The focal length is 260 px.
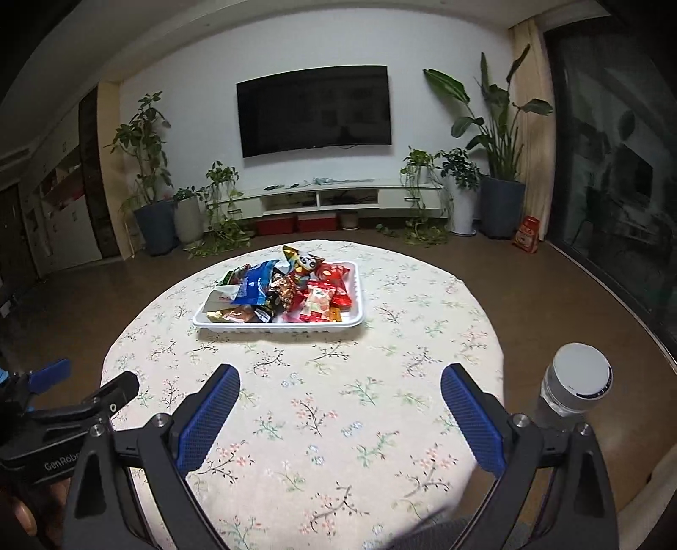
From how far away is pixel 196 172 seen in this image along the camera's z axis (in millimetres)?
2041

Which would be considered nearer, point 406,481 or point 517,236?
point 406,481

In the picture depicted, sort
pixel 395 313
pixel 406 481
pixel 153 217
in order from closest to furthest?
pixel 406 481, pixel 395 313, pixel 153 217

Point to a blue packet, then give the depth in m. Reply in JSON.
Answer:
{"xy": [254, 288], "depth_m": 0.392}

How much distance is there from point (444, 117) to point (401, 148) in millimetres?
526

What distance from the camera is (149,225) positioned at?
196.8 centimetres

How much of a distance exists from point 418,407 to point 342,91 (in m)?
2.346

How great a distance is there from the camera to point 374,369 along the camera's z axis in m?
0.314

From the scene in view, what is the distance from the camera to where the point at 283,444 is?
22.8 centimetres

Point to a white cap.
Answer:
(576, 383)

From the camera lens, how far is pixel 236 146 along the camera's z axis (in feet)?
6.473

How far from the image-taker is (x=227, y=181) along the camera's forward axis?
1.957 metres

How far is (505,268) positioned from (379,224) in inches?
43.08

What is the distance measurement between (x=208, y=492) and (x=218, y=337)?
9.97 inches

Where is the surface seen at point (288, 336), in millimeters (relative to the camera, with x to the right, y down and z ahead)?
(-76, 63, 376)

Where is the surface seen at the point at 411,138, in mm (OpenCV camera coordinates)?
(628, -1361, 1915)

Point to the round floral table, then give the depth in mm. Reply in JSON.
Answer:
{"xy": [339, 402], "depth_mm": 274}

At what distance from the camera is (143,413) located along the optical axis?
24.1 cm

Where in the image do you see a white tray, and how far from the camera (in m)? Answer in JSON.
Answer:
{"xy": [212, 325], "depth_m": 0.358}

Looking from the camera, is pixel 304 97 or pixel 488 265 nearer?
pixel 488 265

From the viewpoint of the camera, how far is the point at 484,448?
0.210ft
